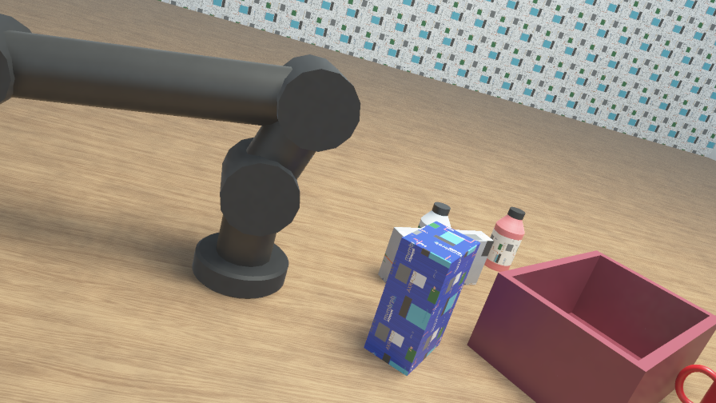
distance from camera to the bottle at x=506, y=240?
a) 621 mm
b) 965 mm
c) 1500 mm
Answer: b
Say the depth of point x=571, y=310.
a) 4344 mm
b) 1980 mm
c) 902 mm
Answer: c
Find the distance between the box at x=420, y=295 and the camera.
a) 596 mm
b) 166 mm
c) 315 mm
Answer: a
Give me the direct distance from the box at x=420, y=295 to the bottle at x=506, y=240.
a) 424 mm
b) 214 mm
Answer: a
